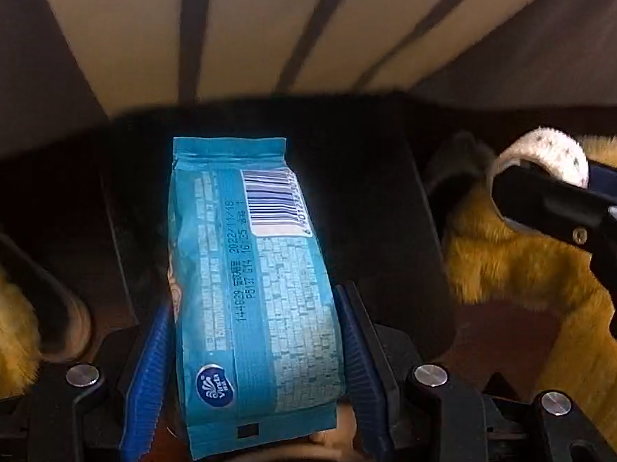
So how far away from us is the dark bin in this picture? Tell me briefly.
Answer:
Approximately 270 mm.
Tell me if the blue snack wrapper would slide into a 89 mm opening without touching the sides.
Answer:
yes
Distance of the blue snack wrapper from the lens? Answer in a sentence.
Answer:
That's 101 mm.
